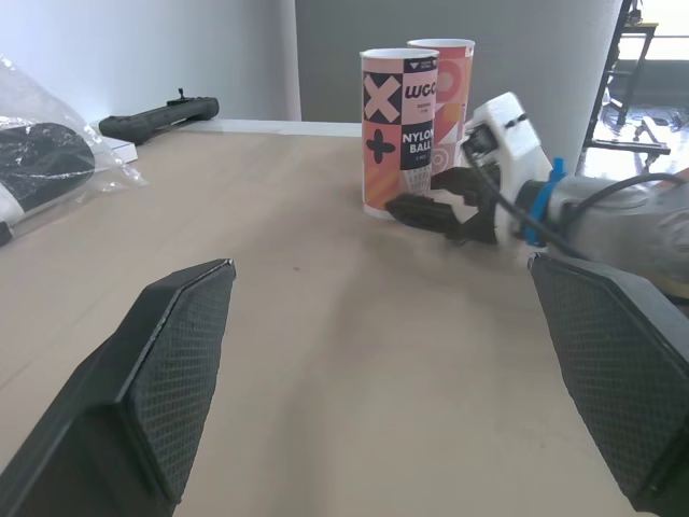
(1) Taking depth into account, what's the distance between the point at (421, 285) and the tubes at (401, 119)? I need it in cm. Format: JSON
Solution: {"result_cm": 16.8}
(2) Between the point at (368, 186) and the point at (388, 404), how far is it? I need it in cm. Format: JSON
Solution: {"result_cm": 25.6}
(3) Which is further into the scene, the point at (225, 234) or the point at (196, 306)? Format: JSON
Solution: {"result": "point at (225, 234)"}
